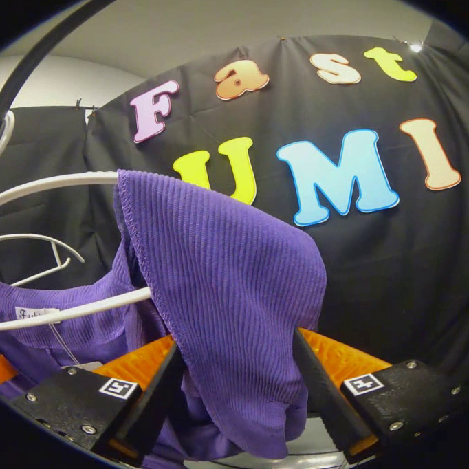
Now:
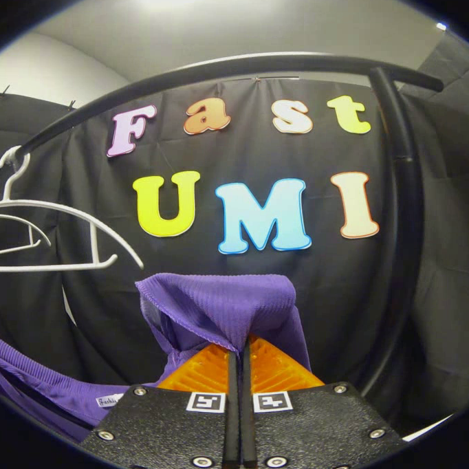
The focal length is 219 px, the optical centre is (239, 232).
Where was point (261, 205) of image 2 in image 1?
[335, 162]
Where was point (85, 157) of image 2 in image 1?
[109, 149]
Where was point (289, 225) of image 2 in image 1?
[372, 181]
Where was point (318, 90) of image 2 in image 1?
[349, 43]
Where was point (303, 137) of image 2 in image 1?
[355, 87]
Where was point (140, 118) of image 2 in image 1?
[162, 96]
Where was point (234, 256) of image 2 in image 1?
[314, 226]
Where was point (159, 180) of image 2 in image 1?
[204, 155]
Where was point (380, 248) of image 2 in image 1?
[463, 200]
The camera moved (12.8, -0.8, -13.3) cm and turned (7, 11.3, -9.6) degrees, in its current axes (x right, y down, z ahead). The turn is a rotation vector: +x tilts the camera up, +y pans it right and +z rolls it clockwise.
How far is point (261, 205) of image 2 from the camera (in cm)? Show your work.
In image 1: (335, 162)
Lens distortion: too large to triangulate
Depth ≈ 84.6 cm
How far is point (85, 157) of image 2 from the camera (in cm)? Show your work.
In image 1: (109, 149)
Lens distortion: too large to triangulate
Depth ≈ 95.1 cm
